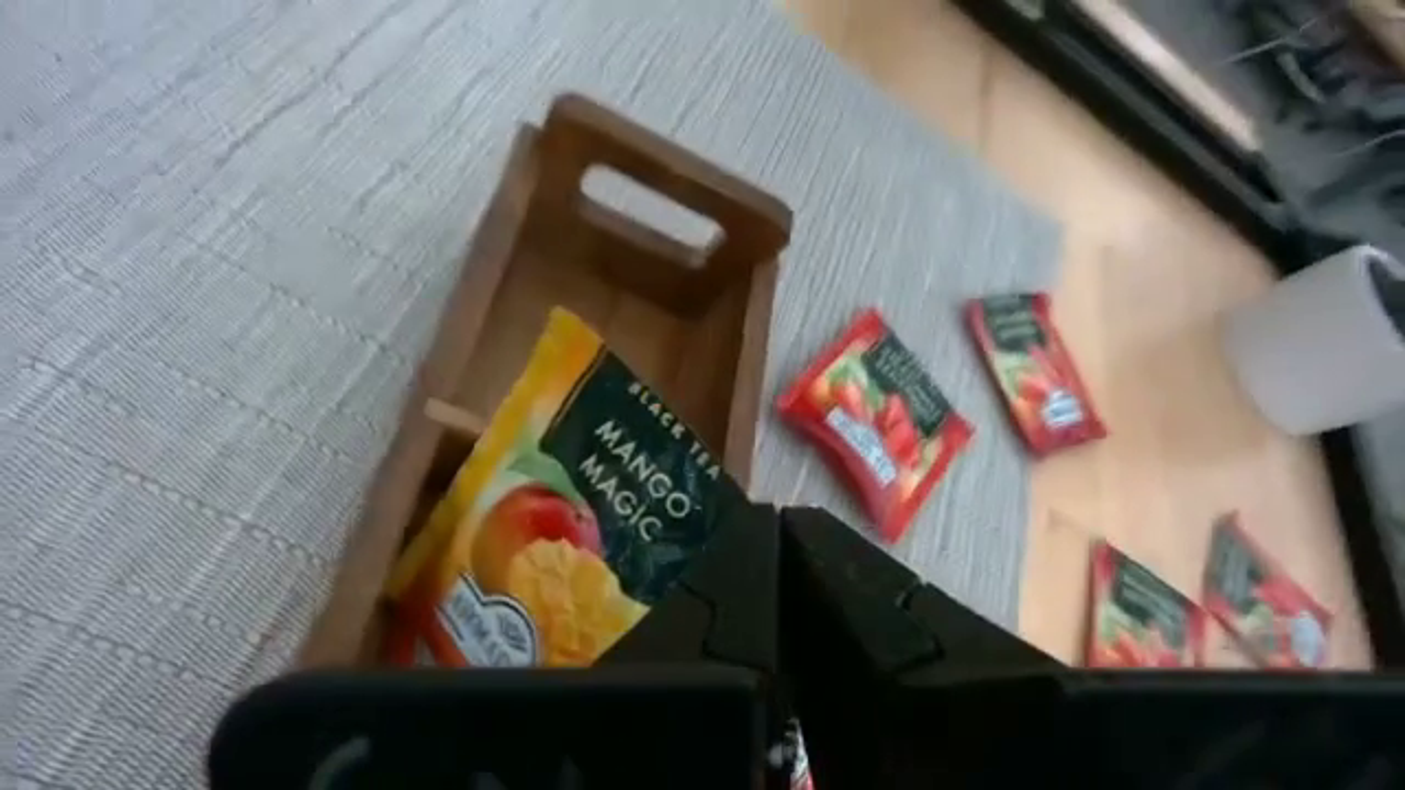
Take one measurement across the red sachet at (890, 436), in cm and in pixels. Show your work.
Real size ≈ 6.5 cm
Edges: (822, 353), (932, 487)
Apparent size = √((932 - 822)² + (487 - 353)²) = 173 px
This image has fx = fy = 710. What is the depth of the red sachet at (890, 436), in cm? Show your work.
Depth = focal length · real size / apparent size = 710 · 6.5 / 173 = 26.7 cm
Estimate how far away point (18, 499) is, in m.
0.142
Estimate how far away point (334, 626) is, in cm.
12.2
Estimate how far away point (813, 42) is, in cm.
34.5
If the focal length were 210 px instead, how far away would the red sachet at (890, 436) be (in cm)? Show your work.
Depth = focal length · real size / apparent size = 210 · 6.5 / 173 = 7.9 cm
